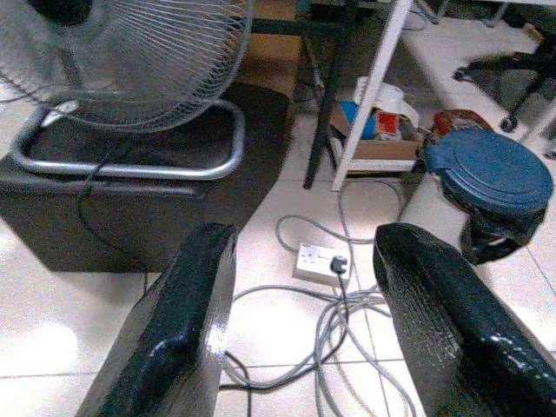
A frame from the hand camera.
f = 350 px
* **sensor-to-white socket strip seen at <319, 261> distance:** 837 mm
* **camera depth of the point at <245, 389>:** 691 mm
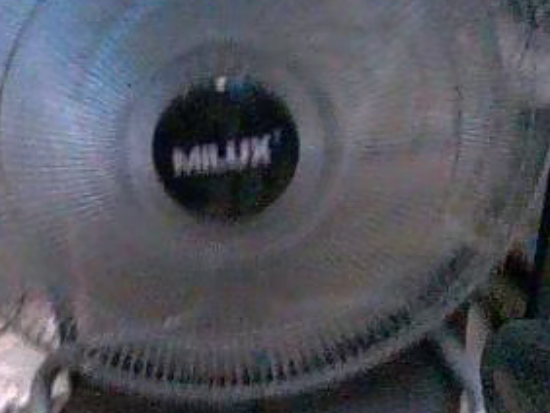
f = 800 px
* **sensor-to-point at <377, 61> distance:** 510 mm
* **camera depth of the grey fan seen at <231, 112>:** 483 mm
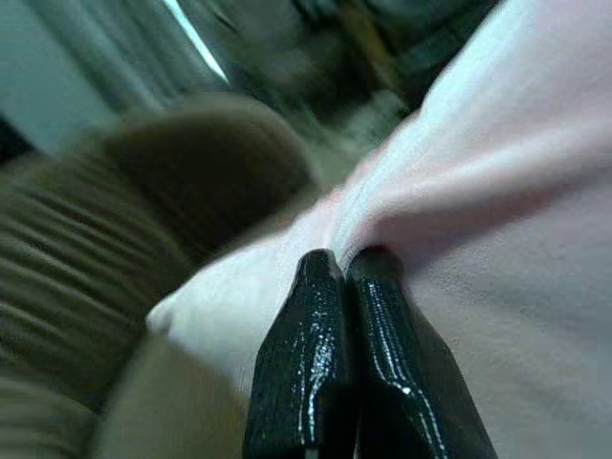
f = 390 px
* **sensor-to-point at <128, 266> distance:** 675 mm
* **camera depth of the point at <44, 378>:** 535 mm
